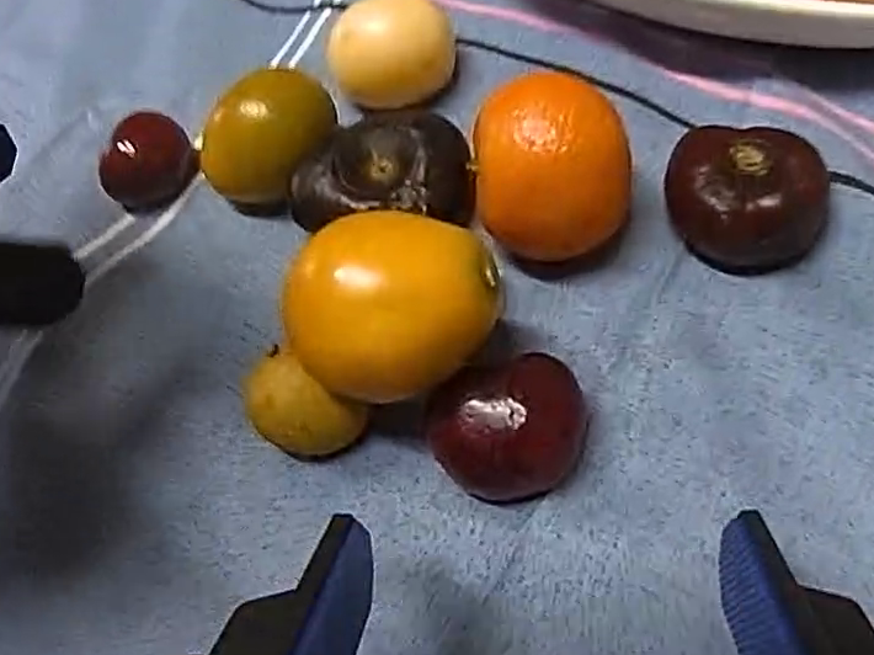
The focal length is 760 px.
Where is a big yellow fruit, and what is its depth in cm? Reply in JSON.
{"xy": [392, 297], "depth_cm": 13.3}
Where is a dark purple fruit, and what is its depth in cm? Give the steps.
Pixel: (741, 191)
Edge pixels: (665, 198), (829, 198)
Size in pixels = 829 - 665 = 164 px
Real size ≈ 4.0 cm
Depth = focal length × real size / size in pixels = 760 × 4.0 / 164 = 18.5 cm
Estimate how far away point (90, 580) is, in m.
0.152
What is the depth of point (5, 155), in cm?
15.9
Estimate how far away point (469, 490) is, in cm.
15.1
